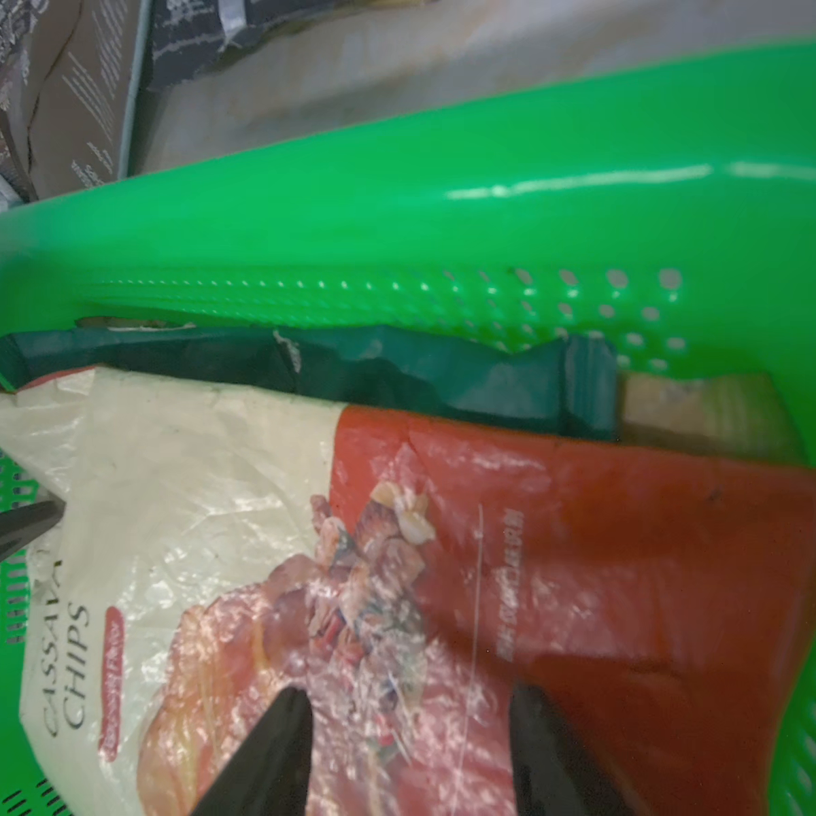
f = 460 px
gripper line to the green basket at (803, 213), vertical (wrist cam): 0.085 meters up.
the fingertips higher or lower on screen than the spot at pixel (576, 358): Lower.
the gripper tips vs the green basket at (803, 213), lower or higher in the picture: Lower.
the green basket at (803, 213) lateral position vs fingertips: 0.047 meters to the right.
